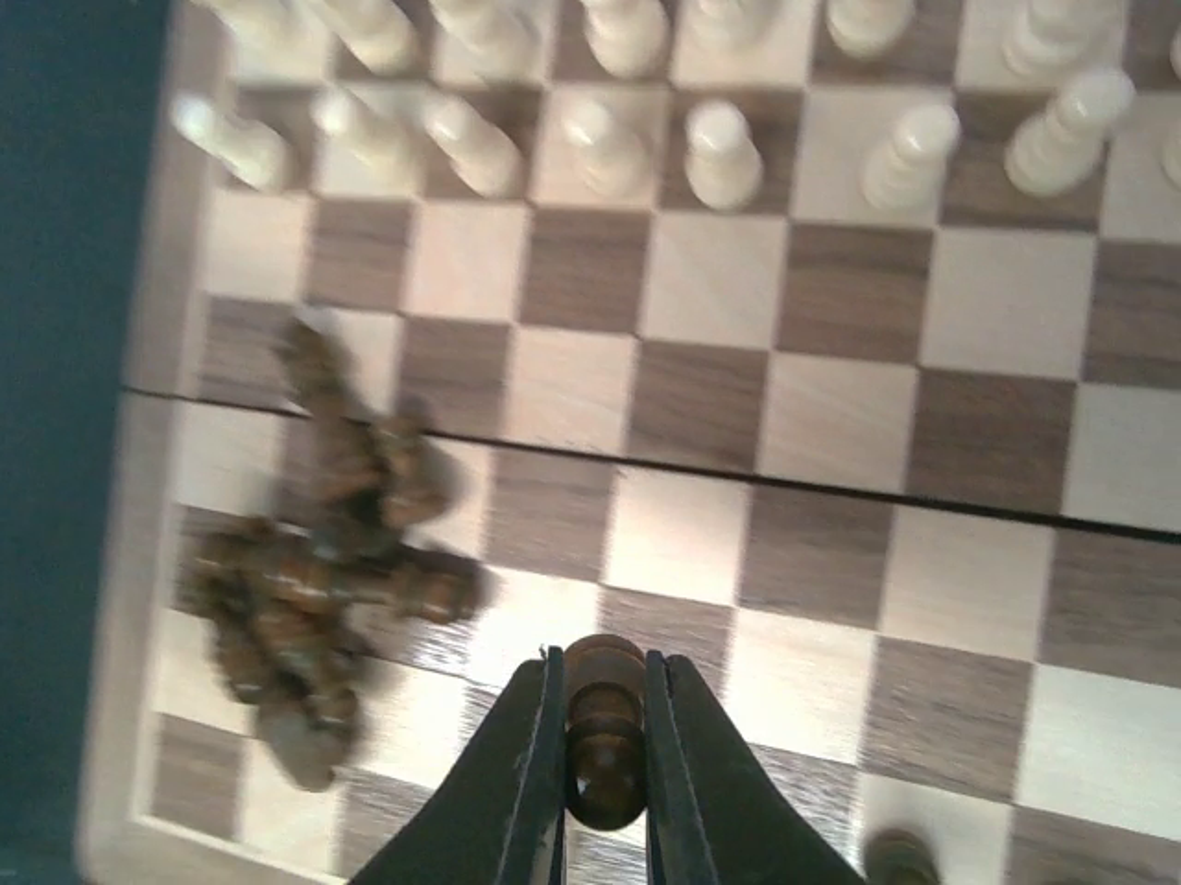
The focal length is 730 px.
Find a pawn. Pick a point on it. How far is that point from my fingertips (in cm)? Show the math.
Where the fingertips would meet: at (604, 695), depth ≈ 9.6 cm
Pawn: at (1056, 148), depth ≈ 13.6 cm
Ahead = object depth - fingertip depth = 13.6 - 9.6 = 4.0 cm
Right of the fingertips ≈ 8.7 cm
Down from the fingertips ≈ -9.0 cm
Straight-line distance = √(ahead² + right² + down²) = √(4.0² + 8.7² + (-9.0)²) = 13.1 cm
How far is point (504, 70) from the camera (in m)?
0.173
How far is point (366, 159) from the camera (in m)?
0.175
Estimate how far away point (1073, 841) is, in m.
0.144
